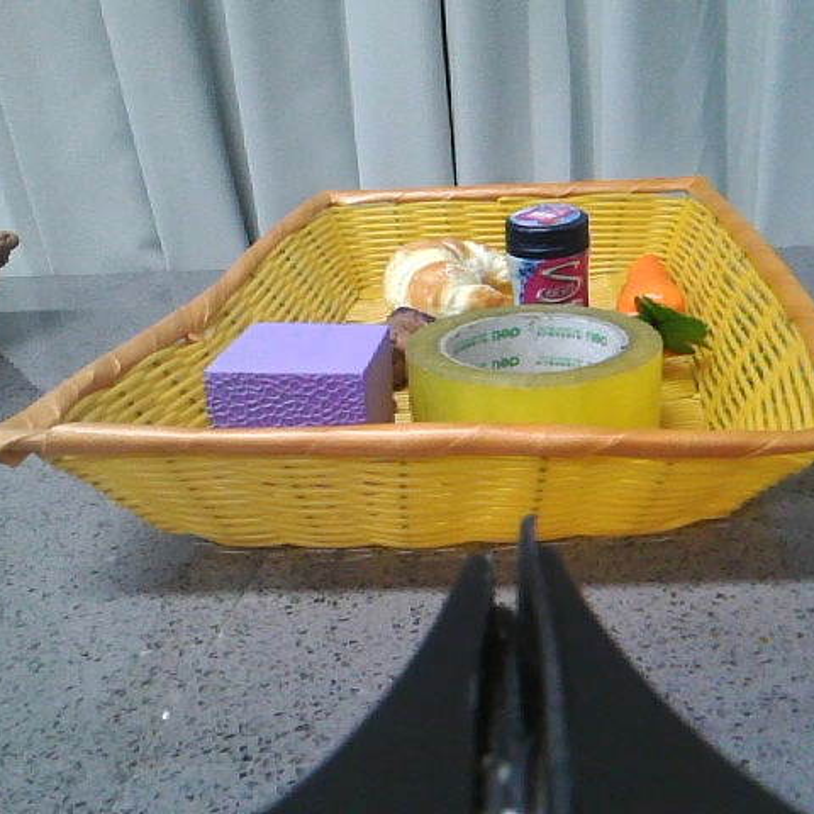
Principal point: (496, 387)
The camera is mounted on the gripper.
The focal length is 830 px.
**Question:** Along the camera's axes (x right, y up, z backward), how many cm is the dark-lidded jar from the gripper's fingertips in x, in y, and in z? Make each value positive if it lies on that axis's positive side of the fingertips.
**Answer:** 2.4, 10.3, -34.2

**Question:** The camera defines the axes x right, y up, z backward. What's the position of the bread roll relative to it in cm?
**Answer:** -3.0, 6.8, -50.5

